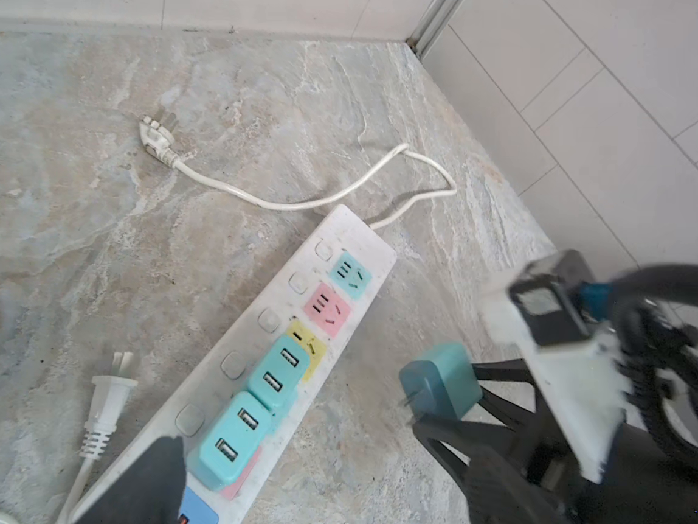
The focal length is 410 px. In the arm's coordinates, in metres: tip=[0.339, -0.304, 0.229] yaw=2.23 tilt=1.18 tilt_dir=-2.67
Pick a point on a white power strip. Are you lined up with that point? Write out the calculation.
White power strip: at (346, 227)
Spot straight below the gripper: (181, 519)
Gap right in the image ≈ 0.101 m
Gap up in the image ≈ 0.214 m
Image right, in the arm's axes = (cos(yaw), sin(yaw)) = (cos(2.23), sin(2.23)) = (-0.612, 0.790)
Image up, in the arm's axes = (-sin(yaw), cos(yaw)) = (-0.790, -0.612)
Move = gap right · image right + gap up · image up = 0.101 · (-0.612, 0.790) + 0.214 · (-0.790, -0.612) = (-0.231, -0.051) m
New position = tip + move = (0.339, -0.304) + (-0.231, -0.051) = (0.108, -0.355) m
Distance to move = √((-0.231)² + (-0.051)²) = 0.237 m
Lined up (within 0.02 m)? 0.237 ≥ 0.02, so no
